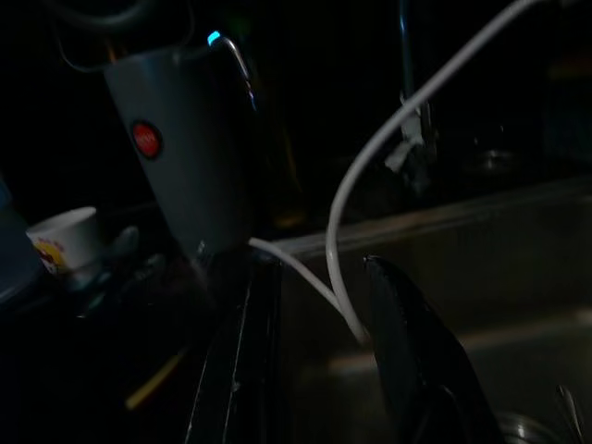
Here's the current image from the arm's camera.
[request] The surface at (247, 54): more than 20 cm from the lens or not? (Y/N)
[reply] Y.
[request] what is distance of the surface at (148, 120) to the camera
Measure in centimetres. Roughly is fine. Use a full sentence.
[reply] The camera is separated from the surface at (148, 120) by 42 cm.
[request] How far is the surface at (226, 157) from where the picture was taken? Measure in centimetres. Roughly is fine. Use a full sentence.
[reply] The estimated depth of the surface at (226, 157) from the camera is 46 cm.
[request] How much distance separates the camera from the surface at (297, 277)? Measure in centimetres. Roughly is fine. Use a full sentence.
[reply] The range from the camera to the surface at (297, 277) is 48 cm.
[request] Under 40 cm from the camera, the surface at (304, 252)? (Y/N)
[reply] N.
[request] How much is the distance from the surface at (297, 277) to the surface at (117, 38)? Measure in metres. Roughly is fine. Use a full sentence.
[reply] The distance separating the surface at (297, 277) and the surface at (117, 38) is roughly 0.34 m.
